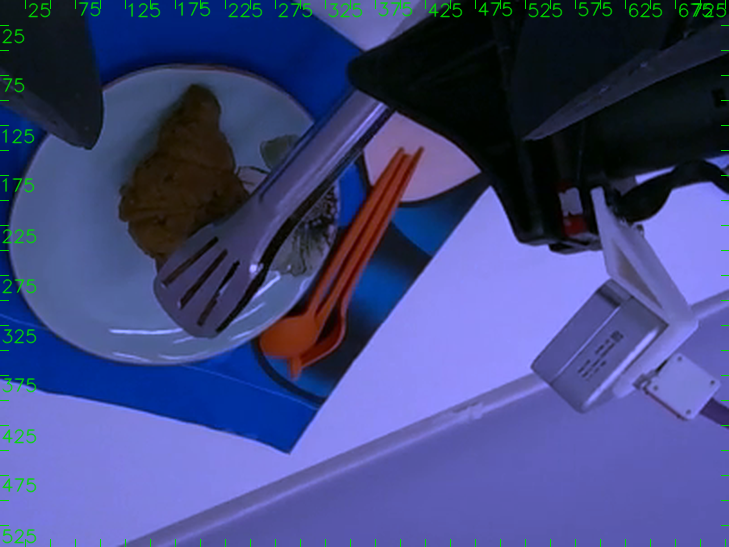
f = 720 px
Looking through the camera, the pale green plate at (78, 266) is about 0.401 m away.
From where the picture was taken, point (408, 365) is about 0.594 m away.
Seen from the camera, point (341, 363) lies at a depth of 0.554 m.
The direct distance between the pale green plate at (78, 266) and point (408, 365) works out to 0.289 m.
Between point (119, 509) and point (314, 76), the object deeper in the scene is point (119, 509).
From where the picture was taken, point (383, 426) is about 0.622 m away.
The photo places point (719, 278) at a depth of 0.729 m.
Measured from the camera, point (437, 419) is 0.667 m away.
